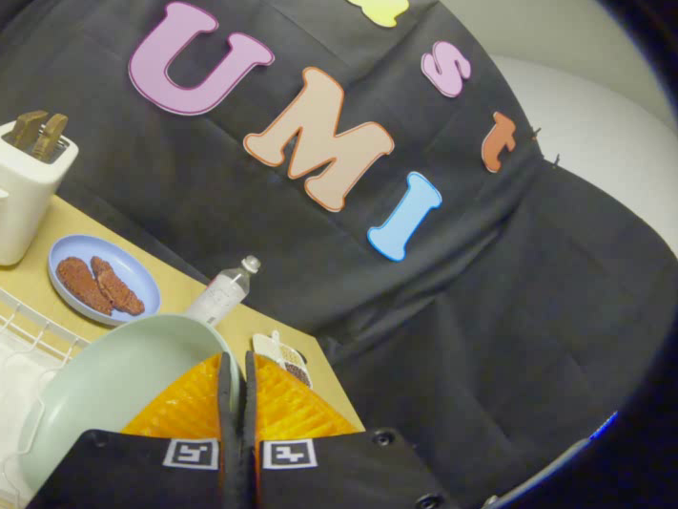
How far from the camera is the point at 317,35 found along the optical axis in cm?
67.2

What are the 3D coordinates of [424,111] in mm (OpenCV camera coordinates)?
(320, -518, 915)

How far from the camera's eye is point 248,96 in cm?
67.2

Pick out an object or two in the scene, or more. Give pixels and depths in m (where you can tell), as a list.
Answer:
- pale green plate [113,388]
- cream toaster [3,197]: 0.190 m
- small basket [284,354]: 0.661 m
- blue plate [132,269]: 0.483 m

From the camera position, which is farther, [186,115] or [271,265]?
[271,265]

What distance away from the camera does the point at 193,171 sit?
2.274 ft

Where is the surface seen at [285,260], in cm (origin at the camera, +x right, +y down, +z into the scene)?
(-15.3, 1.9, 89.3)

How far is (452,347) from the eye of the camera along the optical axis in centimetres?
110.0

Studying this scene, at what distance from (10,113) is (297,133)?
823mm

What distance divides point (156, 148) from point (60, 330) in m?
0.599

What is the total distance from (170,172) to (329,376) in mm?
725

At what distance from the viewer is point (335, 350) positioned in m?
1.091

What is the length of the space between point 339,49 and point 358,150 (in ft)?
1.152

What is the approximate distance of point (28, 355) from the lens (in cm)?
18.9

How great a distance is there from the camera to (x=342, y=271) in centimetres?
98.4

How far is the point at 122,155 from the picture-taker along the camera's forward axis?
1.952 feet

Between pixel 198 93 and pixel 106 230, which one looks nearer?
pixel 106 230

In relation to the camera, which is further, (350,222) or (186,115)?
(350,222)
